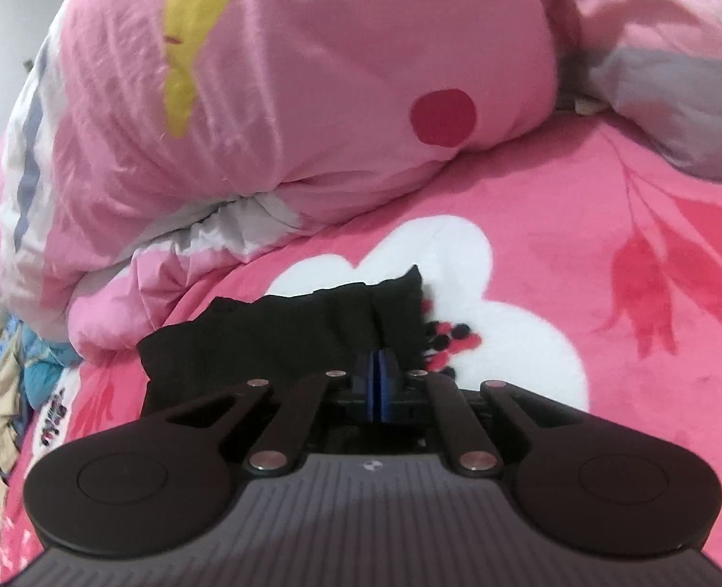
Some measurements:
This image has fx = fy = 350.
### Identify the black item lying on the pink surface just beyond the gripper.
It is a piece of black cloth, possibly a garment.

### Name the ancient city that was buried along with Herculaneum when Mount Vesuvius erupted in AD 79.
The city was Pompeii.

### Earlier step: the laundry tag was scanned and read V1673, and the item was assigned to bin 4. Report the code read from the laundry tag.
V1673

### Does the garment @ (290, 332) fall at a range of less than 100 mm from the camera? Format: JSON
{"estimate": false}

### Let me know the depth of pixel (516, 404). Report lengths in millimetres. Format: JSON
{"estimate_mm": 77}

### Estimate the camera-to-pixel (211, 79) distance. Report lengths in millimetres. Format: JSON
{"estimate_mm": 186}

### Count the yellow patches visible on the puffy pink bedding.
There is one yellow patch.

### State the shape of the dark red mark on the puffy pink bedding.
Round, like a dot

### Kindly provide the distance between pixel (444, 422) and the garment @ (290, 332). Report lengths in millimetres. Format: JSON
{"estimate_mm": 130}

